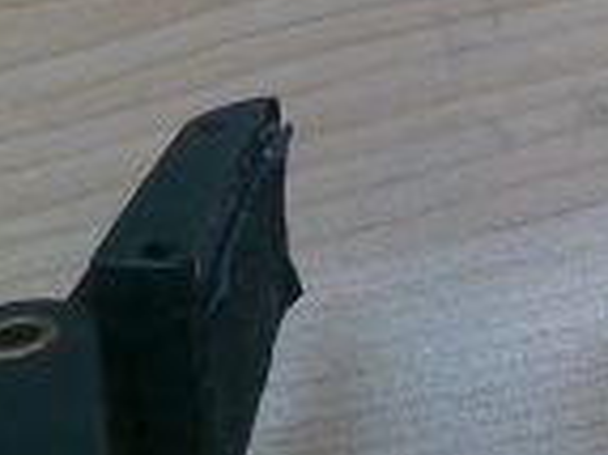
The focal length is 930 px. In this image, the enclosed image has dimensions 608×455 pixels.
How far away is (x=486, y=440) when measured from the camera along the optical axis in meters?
0.131

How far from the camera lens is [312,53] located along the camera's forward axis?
15.9 centimetres

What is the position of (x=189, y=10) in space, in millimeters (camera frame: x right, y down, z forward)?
(-20, -39, 165)

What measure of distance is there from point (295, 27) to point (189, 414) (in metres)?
0.099

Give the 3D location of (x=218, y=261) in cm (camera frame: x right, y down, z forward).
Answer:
(-0.7, 0.3, 7.9)

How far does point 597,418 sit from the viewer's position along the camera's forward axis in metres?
0.130

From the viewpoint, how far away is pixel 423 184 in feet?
0.482

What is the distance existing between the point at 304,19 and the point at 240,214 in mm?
85

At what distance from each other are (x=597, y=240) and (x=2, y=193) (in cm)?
9.5

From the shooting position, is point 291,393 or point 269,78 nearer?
point 291,393

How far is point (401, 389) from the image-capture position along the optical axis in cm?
13.6

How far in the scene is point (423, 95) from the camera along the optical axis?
0.501 ft

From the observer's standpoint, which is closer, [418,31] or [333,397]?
[333,397]

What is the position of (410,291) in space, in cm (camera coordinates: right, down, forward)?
(1.6, 0.9, 14.1)

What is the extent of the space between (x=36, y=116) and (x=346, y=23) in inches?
2.17

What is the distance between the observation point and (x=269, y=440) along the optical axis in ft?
0.445

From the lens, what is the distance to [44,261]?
15.0cm

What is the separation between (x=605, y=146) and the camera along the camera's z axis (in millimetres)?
145

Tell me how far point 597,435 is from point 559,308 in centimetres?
1.9

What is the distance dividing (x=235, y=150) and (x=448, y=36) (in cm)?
7.8
